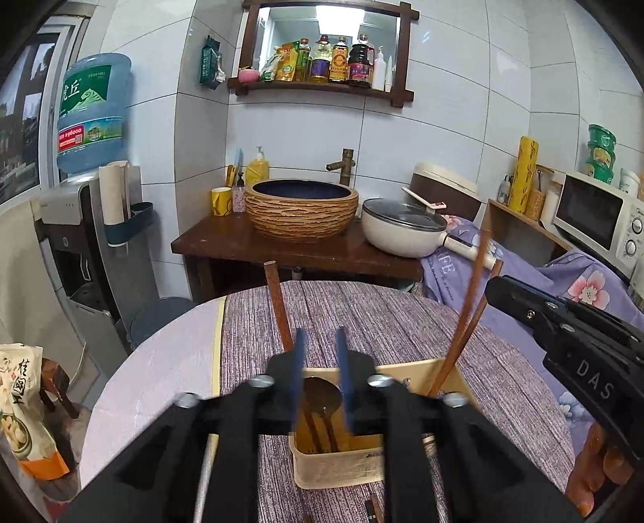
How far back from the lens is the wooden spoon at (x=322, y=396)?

About 0.175m from the camera.

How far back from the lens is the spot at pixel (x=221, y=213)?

About 0.921m from the camera.

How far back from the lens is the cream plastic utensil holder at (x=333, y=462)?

About 0.125m from the camera.

